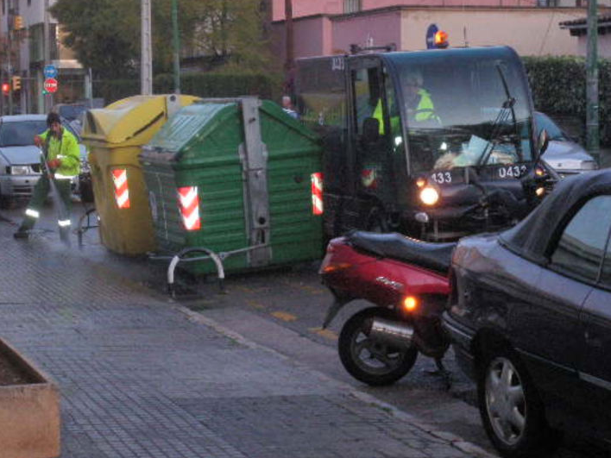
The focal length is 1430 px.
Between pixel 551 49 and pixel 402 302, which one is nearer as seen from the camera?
pixel 402 302

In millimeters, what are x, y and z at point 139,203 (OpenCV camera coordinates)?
(-1952, -304, 16777)

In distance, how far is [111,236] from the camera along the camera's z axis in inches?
678

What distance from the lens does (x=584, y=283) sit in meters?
6.83

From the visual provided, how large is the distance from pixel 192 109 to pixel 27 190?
942 cm

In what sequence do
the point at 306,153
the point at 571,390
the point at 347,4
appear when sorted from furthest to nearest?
the point at 347,4 → the point at 306,153 → the point at 571,390

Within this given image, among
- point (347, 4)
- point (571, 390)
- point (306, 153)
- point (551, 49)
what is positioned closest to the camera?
point (571, 390)

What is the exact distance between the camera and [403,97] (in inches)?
582

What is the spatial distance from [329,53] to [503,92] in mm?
37840

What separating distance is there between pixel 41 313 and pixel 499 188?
4804 millimetres

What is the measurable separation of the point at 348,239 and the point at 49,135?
10.6 m

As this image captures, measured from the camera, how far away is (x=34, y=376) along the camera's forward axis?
7146 mm

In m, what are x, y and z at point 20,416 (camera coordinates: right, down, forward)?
(-1.34, 0.88, 6.69)

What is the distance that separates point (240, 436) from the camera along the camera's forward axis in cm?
776

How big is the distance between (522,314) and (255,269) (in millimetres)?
8142

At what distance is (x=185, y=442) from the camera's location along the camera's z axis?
24.8ft

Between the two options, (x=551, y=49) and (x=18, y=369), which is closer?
(x=18, y=369)

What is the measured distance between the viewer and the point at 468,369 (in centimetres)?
803

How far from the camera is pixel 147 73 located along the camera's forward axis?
3433cm

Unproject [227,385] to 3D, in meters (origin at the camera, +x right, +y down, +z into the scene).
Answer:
(-0.51, 1.02, 9.30)

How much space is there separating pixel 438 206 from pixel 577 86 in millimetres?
18347

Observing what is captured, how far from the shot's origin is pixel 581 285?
6.84 metres

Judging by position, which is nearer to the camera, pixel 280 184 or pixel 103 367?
pixel 103 367
